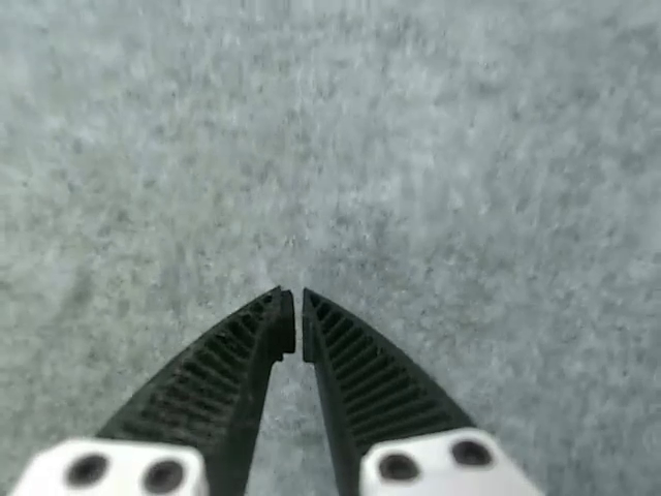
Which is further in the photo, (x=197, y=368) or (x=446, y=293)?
(x=446, y=293)

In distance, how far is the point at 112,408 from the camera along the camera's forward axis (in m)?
0.146

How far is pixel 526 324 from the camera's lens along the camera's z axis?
0.486 feet

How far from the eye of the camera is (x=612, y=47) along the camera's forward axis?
152 millimetres

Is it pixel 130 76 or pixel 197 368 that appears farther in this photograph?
pixel 130 76

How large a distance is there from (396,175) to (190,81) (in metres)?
0.071

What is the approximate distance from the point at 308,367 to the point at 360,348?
0.041 m

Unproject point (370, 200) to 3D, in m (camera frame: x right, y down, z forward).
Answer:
(0.014, -0.012, 0.147)

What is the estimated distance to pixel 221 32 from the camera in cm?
14.7

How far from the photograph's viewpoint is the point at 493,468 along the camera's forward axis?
0.240ft

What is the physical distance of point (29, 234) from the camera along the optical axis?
0.477 feet

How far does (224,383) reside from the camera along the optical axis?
0.307ft

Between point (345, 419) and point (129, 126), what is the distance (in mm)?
111

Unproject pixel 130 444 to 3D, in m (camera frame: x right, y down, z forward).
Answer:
(-0.032, 0.033, 0.077)

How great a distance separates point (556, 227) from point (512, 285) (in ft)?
0.076

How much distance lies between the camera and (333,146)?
5.80 inches

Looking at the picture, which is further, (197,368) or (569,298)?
(569,298)

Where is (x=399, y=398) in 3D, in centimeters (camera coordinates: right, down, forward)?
(1.4, 3.1, 9.2)

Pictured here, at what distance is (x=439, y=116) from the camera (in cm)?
14.8

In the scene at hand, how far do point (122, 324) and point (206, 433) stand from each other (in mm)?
77

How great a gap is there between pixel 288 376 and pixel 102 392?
0.188 feet
